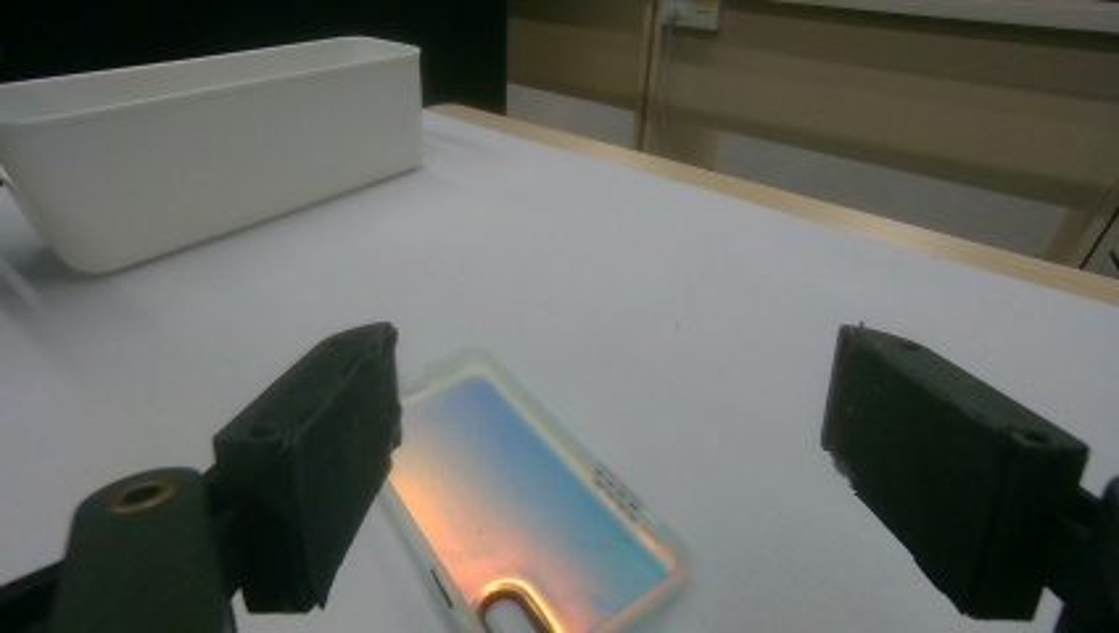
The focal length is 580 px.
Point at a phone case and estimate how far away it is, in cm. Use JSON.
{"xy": [542, 544], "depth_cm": 20.4}
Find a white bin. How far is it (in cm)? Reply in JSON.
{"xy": [162, 151], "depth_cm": 33.0}
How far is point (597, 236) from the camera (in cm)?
39.8
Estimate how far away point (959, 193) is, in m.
1.54
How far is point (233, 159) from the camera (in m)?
0.36
